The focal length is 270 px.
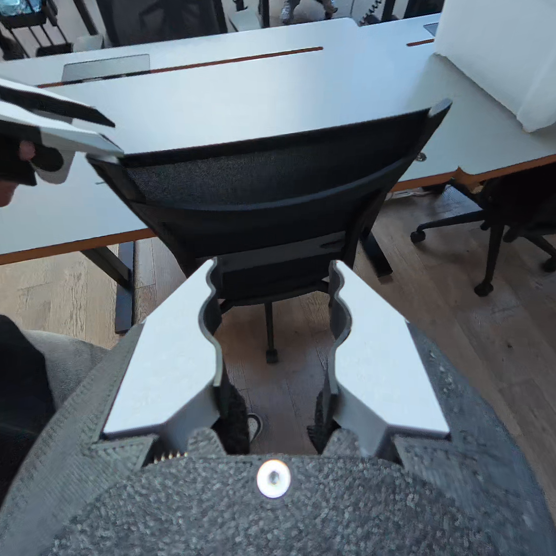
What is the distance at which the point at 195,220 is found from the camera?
1.332ft

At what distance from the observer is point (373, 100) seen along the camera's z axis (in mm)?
792

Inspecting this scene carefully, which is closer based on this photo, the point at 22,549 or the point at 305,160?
the point at 22,549

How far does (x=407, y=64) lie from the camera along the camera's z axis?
0.895 meters

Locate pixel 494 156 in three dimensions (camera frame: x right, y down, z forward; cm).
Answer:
(54.3, -29.8, 70.0)

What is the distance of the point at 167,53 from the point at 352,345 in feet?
3.806

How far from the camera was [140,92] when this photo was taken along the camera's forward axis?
2.660ft

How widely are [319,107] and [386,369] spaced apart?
2.799 ft

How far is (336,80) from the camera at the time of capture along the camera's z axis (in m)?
0.831

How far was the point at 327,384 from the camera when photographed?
0.252 feet

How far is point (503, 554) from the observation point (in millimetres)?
40

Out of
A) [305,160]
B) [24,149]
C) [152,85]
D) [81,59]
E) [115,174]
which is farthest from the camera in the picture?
[81,59]

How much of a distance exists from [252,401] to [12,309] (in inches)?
48.93

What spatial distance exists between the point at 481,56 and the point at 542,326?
1134mm

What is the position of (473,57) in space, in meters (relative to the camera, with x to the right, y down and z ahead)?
(0.567, -0.631, 0.826)

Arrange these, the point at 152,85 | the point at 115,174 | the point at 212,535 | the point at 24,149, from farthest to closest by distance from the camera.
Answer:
the point at 152,85 > the point at 115,174 > the point at 24,149 > the point at 212,535

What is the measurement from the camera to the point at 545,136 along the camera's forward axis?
733 mm

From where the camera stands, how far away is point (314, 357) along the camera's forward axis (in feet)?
3.877

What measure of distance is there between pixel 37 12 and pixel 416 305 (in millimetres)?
2919

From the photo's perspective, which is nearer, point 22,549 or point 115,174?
point 22,549

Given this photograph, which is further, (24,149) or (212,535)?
(24,149)

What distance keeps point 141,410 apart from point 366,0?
155.50 inches

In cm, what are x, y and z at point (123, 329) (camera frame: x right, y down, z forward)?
(-68.9, 24.3, 121.7)
